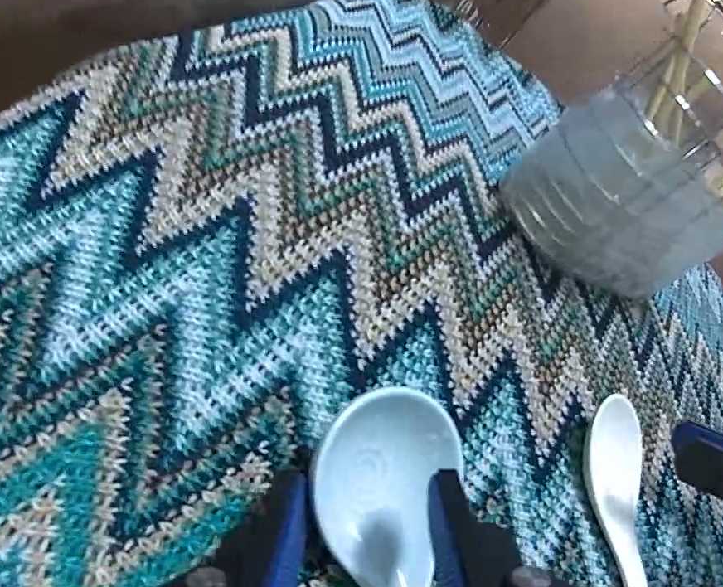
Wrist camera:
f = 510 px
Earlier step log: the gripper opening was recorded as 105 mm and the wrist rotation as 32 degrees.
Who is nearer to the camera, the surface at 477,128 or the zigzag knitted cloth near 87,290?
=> the zigzag knitted cloth near 87,290
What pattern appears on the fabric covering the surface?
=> The fabric bears a zigzag pattern of repeated chevron stripes.
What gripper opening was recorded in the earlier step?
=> The recorded gripper opening was 105 mm.
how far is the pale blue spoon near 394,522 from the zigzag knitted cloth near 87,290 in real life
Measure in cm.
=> 10.6 cm
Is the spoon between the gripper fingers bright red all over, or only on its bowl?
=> Neither; it is a pale whitish blue.
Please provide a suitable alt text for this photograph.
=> Two pale spoons and a translucent container holding sticks rest on a patterned cloth, with dark gripper fingers at the lower edge.
